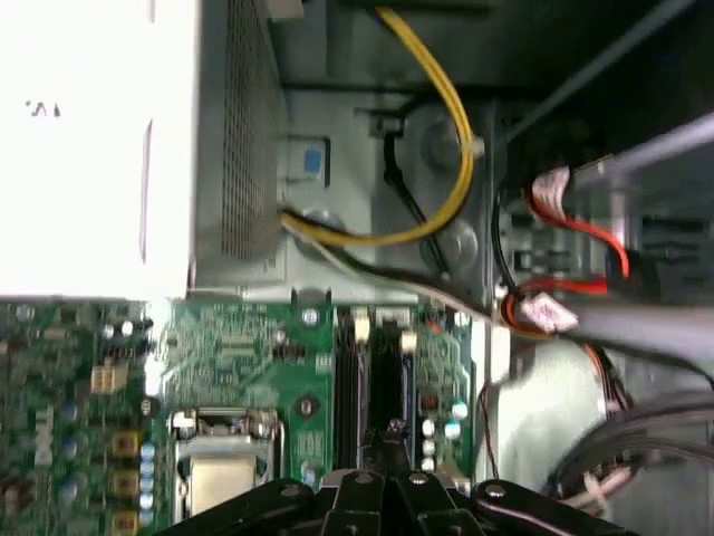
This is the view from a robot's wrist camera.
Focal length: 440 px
the point at x=259, y=46 distance to camera: 5.3 in
the point at x=259, y=498 to the point at x=627, y=259 dist: 5.2 in
the point at x=421, y=458 observed depth: 8.1 in
